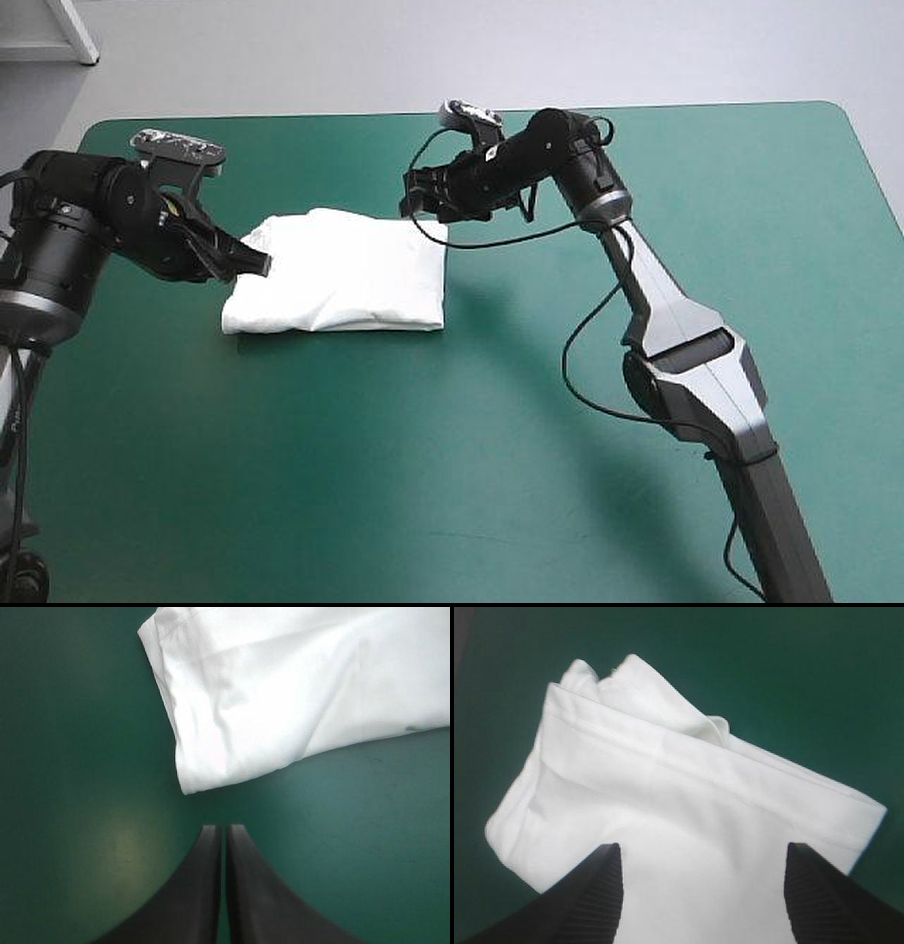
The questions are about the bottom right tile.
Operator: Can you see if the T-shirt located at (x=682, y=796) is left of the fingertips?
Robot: Yes.
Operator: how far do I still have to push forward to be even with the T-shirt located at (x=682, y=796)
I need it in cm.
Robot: 12.8
